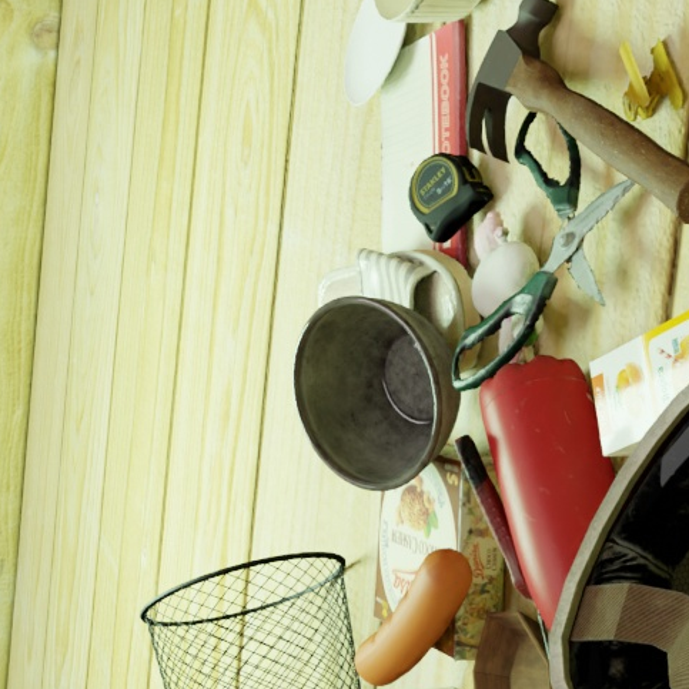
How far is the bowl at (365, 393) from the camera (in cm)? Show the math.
Opposite edges: (375, 298), (375, 490)
Actual span across the line of sight ≈ 14.4 cm
Apparent span = 490 − 298 = 192 px
Focal length ≈ 1310 px
Depth = focal length × actual span / apparent span = 1310 × 14.4 / 192 = 98.2 cm
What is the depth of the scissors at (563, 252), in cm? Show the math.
Opposite edges: (535, 114), (454, 388)
Actual span across the line of sight ≈ 19.4 cm
Apparent span = √((535 − 454)² + (388 − 114)²) = 286 px
Depth = focal length × actual span / apparent span = 1310 × 19.4 / 286 = 88.9 cm
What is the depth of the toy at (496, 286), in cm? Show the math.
Opposite edges: (498, 212), (495, 350)
Actual span across the line of sight ≈ 9.9 cm
Apparent span = √((498 − 495)² + (350 − 212)²) = 138 px
Depth = focal length × actual span / apparent span = 1310 × 9.9 / 138 = 94.0 cm
